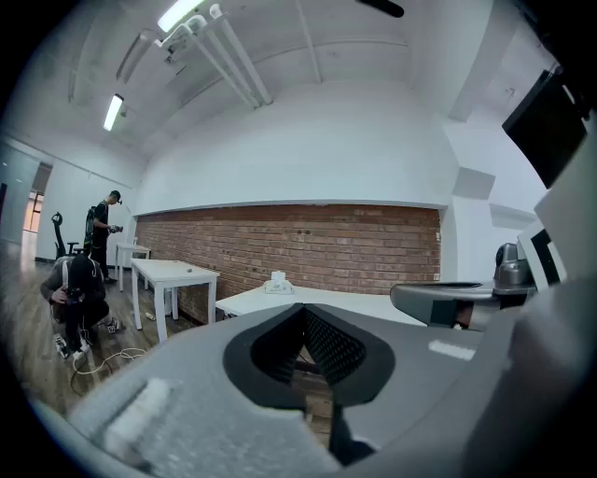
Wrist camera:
**In three-dimensional space, how far apart are point 369,175 and point 329,151?**
Approximately 14.3 inches

**If I'm looking through this camera, how far away is point 369,175?**
Approximately 34.0 inches

**How far off is point 329,151 from whoever took this picture?**
Approximately 38.4 inches

**Please tell me the depth of point 252,123 as seen from the camera.**
Approximately 51.5 inches

**Where along the depth axis is point 174,298, counting from the camera?**
Approximately 50.5 inches

**Between point 276,119 and point 174,298, what's the distance?**
Approximately 92.3 inches

**I need to know which is nearer the camera, point 276,119 or point 318,358.**
Point 318,358

**Point 351,296 is how far from point 252,123?**
Approximately 76.8 inches

